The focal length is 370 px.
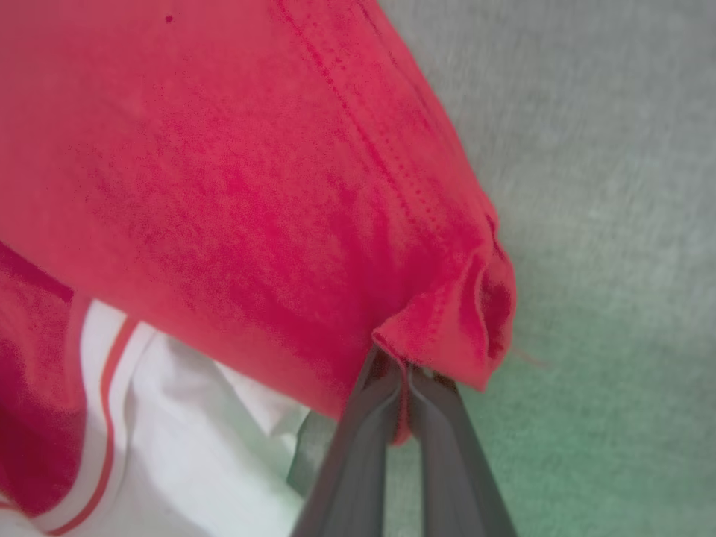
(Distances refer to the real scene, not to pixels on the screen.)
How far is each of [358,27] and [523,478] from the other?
0.144 m

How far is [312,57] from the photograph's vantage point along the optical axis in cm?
11.4

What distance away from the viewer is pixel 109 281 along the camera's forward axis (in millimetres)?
115

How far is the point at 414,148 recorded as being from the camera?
0.108 metres

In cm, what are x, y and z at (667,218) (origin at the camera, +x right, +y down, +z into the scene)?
(8.6, -1.4, 9.4)

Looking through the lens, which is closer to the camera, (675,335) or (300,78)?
(675,335)

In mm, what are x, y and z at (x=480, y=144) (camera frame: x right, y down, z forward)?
(36, -37, 105)

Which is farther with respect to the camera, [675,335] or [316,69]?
[316,69]

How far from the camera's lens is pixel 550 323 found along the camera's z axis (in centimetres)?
10.1

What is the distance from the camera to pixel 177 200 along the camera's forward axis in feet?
0.401

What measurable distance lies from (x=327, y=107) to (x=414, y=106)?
0.088 feet

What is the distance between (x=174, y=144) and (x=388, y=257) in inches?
3.04

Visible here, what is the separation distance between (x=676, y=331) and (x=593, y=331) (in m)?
0.023

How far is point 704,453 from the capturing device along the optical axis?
92 mm

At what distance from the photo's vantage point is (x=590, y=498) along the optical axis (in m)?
0.099

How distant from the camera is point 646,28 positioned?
0.313 feet

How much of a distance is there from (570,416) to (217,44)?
15.6 cm

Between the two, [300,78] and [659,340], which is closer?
[659,340]

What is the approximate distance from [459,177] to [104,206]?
10.8cm

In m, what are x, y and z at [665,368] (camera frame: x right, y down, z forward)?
(0.086, 0.028, 0.094)

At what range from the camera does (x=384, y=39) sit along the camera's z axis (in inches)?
4.34
